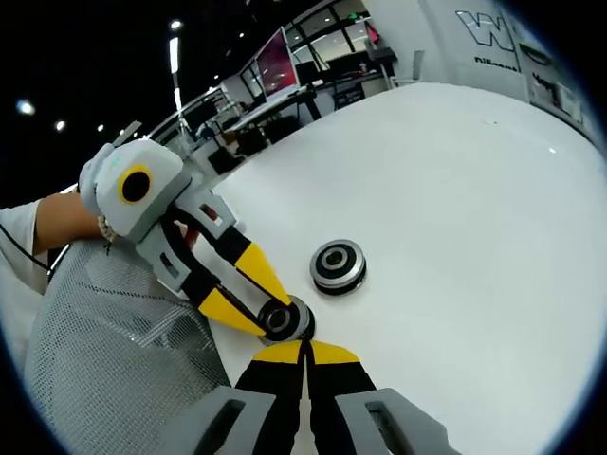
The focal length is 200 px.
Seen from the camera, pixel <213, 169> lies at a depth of 2.956m.
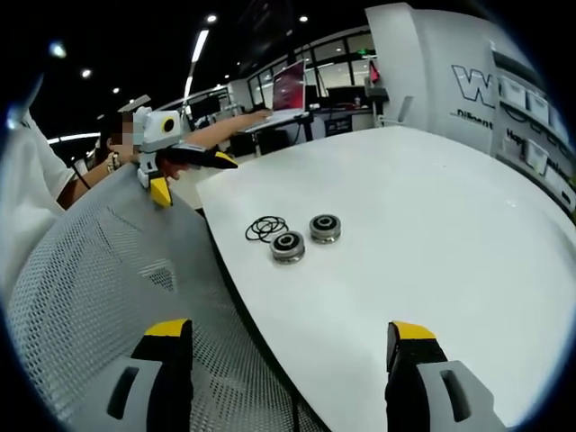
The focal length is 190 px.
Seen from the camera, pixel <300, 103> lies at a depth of 0.610m.
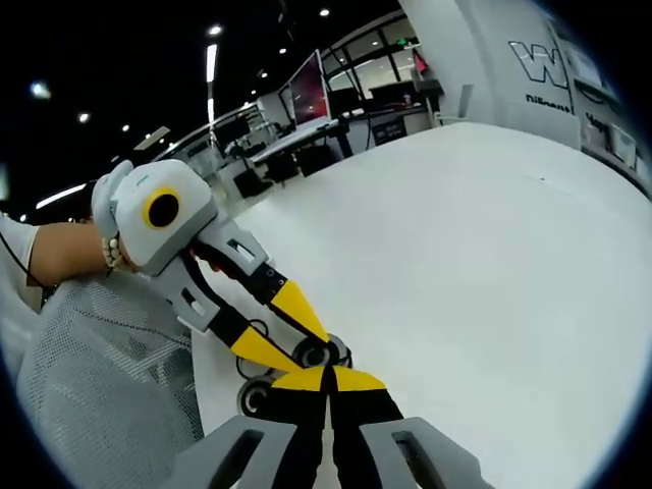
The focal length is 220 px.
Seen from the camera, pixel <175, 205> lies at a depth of 0.109m.
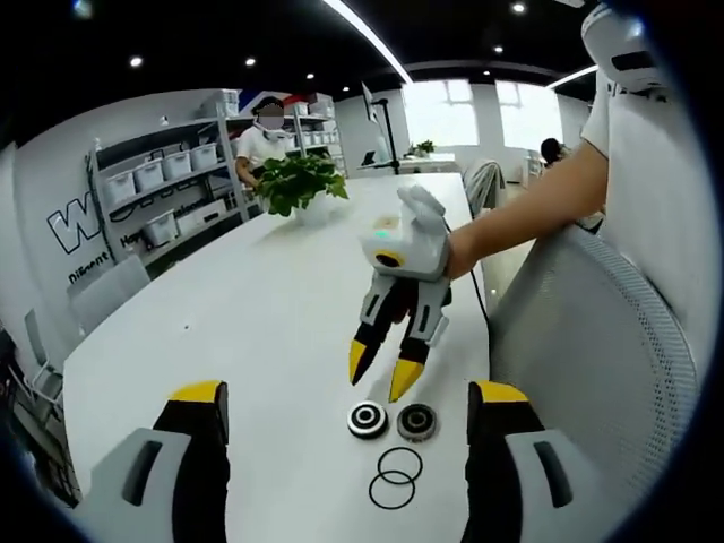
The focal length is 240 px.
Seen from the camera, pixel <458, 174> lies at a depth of 1.590m.
